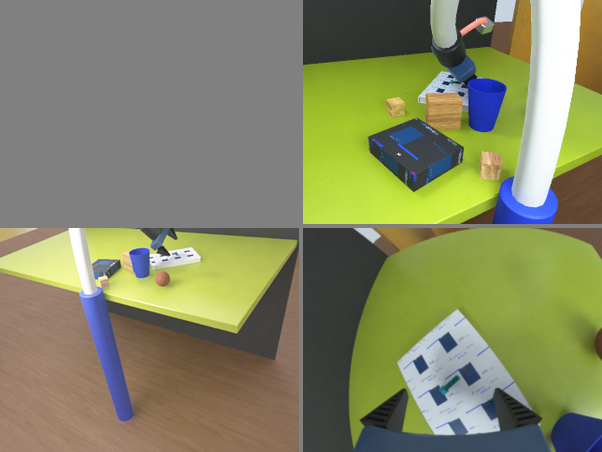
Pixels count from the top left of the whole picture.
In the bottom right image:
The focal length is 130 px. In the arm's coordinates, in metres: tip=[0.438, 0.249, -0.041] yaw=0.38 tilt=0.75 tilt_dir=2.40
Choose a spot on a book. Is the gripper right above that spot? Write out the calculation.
Book: pixel (473, 386)
Where the gripper would land if it went straight down: (461, 389)
Gap right in the image: about 0.016 m
Gap up in the image: about 0.005 m
Image right, in the arm's axes = (cos(yaw), sin(yaw)) = (cos(0.38), sin(0.38)) = (0.929, 0.371)
Image up, in the arm's axes = (-sin(yaw), cos(yaw)) = (-0.371, 0.929)
Move = gap right * image right + gap up * image up = 0.016 * (0.929, 0.371) + 0.005 * (-0.371, 0.929) = (0.013, 0.011) m
Target = tip + move = (0.438, 0.249) + (0.013, 0.011) = (0.451, 0.260) m
Distance to move = sqrt(0.013^2 + 0.011^2) = 0.017 m
Lined up (within 0.02 m)? 0.017 < 0.02, so yes
